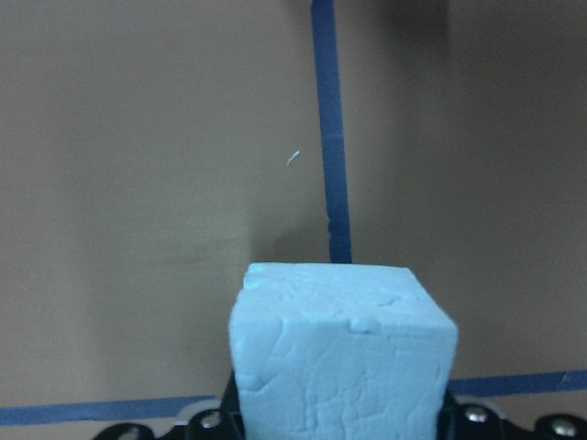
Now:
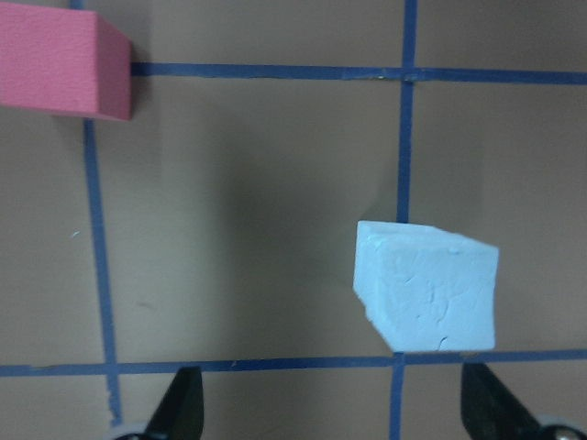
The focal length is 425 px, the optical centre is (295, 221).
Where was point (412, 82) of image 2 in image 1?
out of view
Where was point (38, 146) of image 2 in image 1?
out of view
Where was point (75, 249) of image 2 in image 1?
[293, 186]
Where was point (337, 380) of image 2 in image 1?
out of view
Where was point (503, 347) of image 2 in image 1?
out of view
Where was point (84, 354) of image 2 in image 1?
hidden
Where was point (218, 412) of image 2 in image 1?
out of view
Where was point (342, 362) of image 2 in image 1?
out of view
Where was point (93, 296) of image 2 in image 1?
hidden
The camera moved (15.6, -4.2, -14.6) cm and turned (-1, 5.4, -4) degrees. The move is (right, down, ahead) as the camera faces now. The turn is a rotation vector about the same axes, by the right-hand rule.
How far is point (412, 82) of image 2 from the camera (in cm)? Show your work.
In image 1: out of view, so can't triangulate
Estimated depth ≈ 33.1 cm
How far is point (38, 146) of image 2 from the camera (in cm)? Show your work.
In image 1: out of view, so can't triangulate
Estimated depth ≈ 32.1 cm
